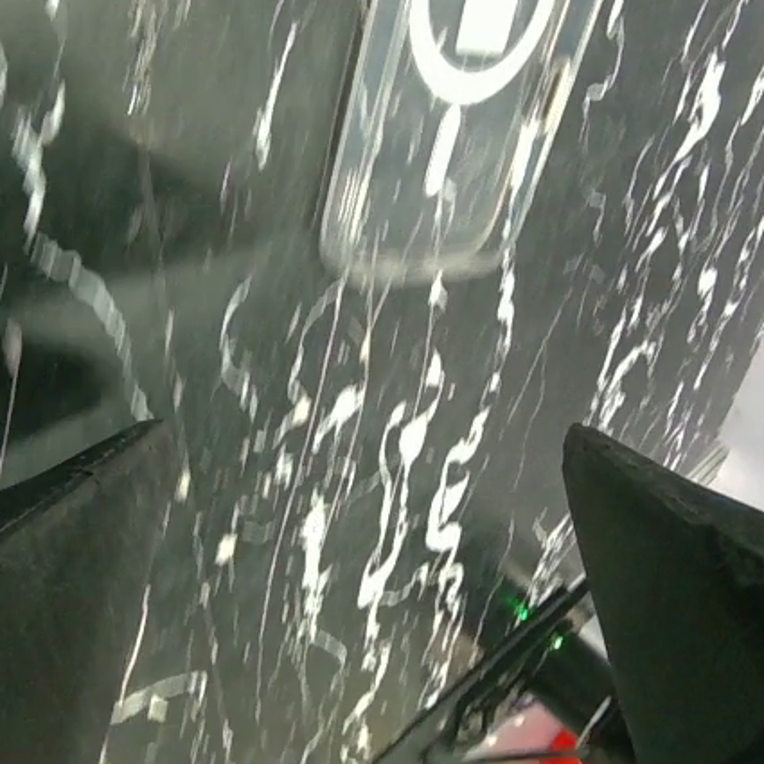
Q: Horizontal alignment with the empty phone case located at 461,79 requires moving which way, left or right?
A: right
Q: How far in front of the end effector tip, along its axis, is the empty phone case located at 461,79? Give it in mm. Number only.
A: 91
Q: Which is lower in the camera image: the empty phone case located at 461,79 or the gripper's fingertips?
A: the gripper's fingertips
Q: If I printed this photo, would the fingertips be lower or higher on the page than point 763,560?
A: higher
